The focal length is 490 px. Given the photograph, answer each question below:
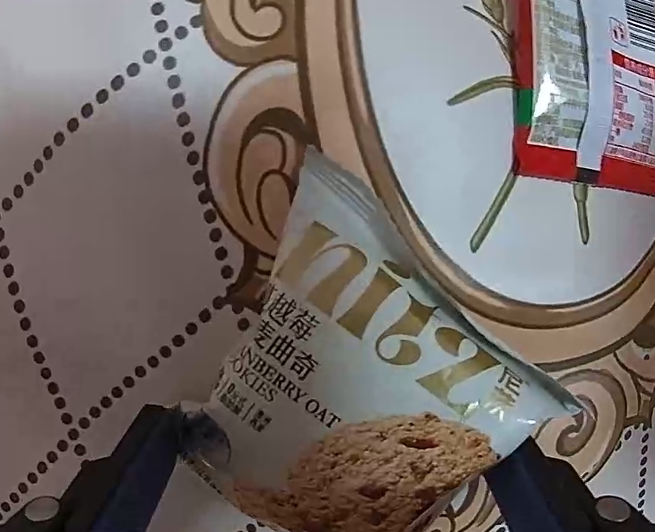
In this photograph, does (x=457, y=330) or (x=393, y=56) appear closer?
(x=457, y=330)

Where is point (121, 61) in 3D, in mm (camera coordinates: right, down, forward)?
(-55, -55, 113)

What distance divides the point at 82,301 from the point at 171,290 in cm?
2.5

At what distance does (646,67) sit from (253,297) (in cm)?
16.2

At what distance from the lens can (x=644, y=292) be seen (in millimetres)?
153

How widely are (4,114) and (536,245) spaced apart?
16.1 centimetres

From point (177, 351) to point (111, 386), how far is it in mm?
21

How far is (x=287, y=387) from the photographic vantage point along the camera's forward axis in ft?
0.31

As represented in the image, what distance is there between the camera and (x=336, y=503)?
0.09m

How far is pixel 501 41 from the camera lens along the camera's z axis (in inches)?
5.28

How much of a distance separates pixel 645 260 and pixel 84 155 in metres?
0.19

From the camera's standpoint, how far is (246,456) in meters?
0.10

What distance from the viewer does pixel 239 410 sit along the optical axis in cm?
9.8

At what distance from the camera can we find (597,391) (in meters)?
0.15

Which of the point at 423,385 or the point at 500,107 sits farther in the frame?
the point at 500,107

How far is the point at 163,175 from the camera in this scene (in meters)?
0.12

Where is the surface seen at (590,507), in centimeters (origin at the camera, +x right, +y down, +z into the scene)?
(4.7, 4.3, 6.9)

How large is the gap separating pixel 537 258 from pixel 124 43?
0.447 feet

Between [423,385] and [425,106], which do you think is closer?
[423,385]

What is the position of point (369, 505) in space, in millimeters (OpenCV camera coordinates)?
(9, 49, 90)

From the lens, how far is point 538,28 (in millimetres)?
130
